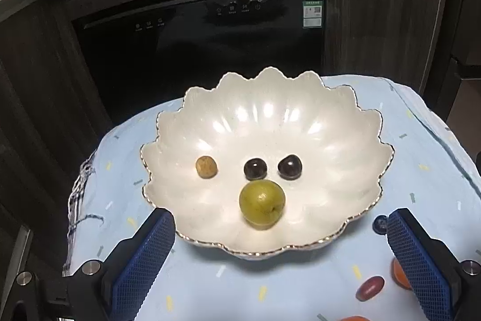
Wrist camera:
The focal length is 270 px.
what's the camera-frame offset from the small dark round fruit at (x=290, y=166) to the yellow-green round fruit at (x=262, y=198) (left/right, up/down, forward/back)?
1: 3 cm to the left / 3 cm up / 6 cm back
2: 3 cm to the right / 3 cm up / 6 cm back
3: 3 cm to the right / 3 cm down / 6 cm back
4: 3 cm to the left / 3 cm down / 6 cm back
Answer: 4: 3 cm to the left / 3 cm down / 6 cm back
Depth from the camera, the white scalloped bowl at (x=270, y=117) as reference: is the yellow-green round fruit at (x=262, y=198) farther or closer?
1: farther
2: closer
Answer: 2: closer
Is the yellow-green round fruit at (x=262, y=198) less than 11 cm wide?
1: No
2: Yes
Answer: 2: Yes
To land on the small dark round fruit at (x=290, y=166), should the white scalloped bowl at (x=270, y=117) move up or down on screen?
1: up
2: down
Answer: 2: down
